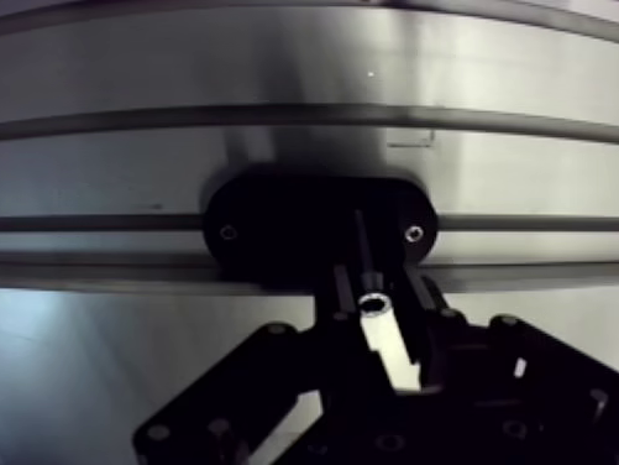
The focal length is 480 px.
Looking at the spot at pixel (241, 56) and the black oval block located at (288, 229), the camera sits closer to the spot at pixel (241, 56).
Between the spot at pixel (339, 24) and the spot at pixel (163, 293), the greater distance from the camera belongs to the spot at pixel (163, 293).
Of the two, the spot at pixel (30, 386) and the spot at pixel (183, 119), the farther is the spot at pixel (30, 386).
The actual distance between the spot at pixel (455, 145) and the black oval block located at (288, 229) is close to 8 cm.
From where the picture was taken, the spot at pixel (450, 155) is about 20 cm away.
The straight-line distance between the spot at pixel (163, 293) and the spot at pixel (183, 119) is 8 cm.
